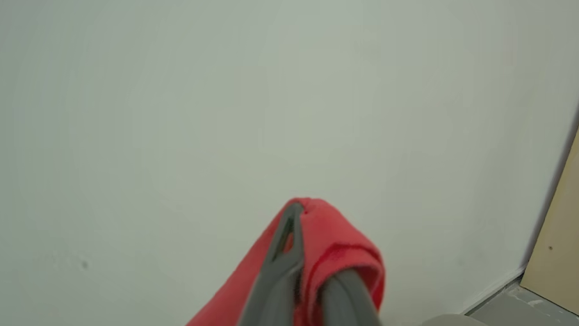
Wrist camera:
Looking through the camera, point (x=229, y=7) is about 32.4 cm away.
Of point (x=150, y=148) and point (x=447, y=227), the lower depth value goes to point (x=150, y=148).
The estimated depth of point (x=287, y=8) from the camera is 35.7 cm.
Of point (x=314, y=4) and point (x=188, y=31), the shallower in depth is point (x=188, y=31).
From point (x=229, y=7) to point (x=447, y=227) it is 66.0 cm.
